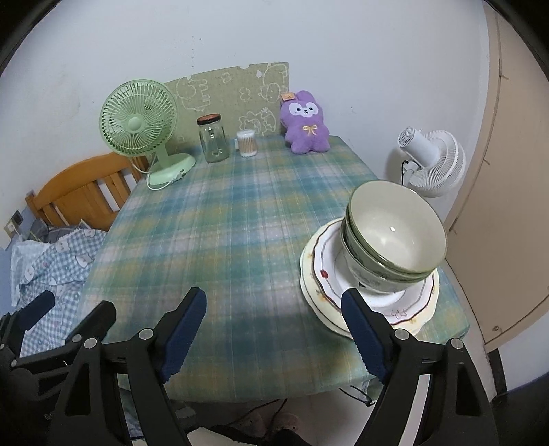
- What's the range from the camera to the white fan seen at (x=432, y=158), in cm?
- approximately 56.9 centimeters
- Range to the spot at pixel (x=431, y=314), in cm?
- approximately 20.7 centimeters
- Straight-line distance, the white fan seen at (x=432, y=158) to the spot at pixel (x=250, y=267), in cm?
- approximately 73.5 centimeters
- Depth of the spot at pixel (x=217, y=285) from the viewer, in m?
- approximately 0.311 meters
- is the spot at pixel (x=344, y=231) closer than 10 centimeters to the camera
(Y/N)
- N
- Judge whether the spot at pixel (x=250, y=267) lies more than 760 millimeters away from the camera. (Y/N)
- N
